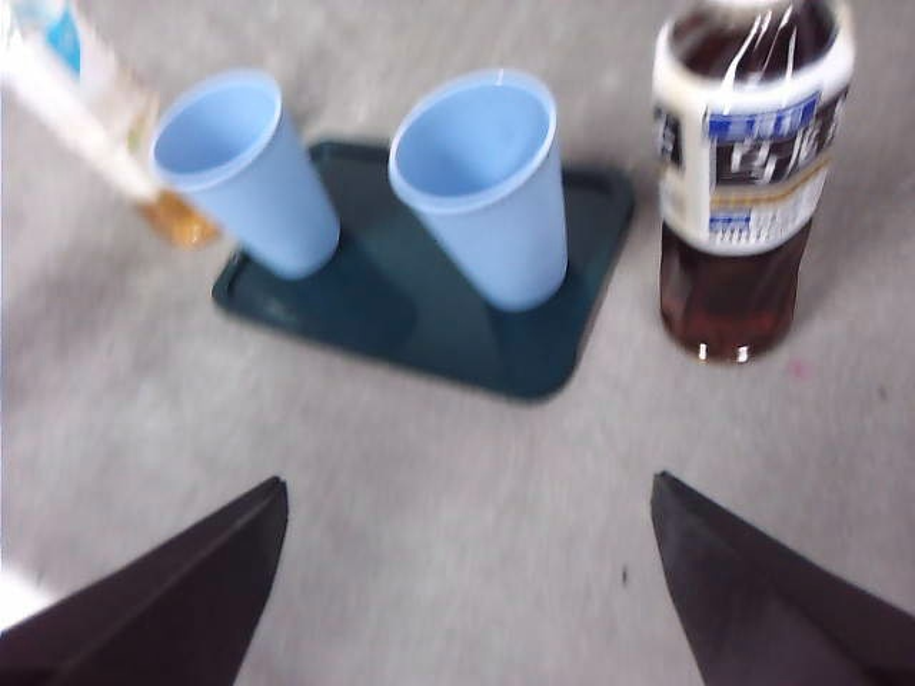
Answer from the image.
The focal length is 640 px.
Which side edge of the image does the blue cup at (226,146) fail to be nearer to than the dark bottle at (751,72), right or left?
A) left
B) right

B)

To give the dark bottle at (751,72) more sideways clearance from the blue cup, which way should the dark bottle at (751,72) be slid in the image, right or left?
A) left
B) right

B)

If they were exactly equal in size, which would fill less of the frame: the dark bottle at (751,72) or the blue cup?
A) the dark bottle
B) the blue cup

B)

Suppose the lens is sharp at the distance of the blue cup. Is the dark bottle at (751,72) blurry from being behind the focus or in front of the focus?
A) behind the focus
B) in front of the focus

B)

